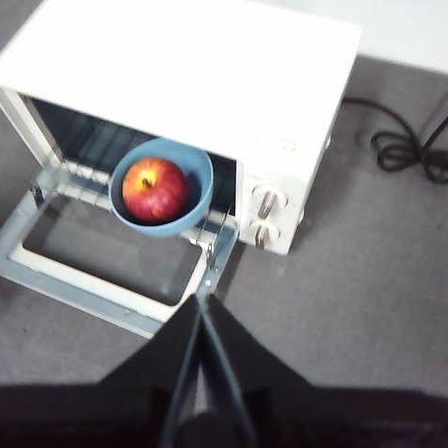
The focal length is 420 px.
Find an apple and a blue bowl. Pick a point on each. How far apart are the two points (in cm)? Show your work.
Apple: pixel (155, 184), depth ≈ 45.4 cm
Blue bowl: pixel (192, 161), depth ≈ 48.7 cm
Gap across the image ≈ 5.0 cm
Depth gap = 48.7 - 45.4 = 3.3 cm
Distance = sqrt(gap across the image^2 + depth gap^2) = sqrt(5.0^2 + 3.3^2) = 6.0 cm
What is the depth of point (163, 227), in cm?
44.3
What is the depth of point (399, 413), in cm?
5.4
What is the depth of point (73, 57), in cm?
45.9
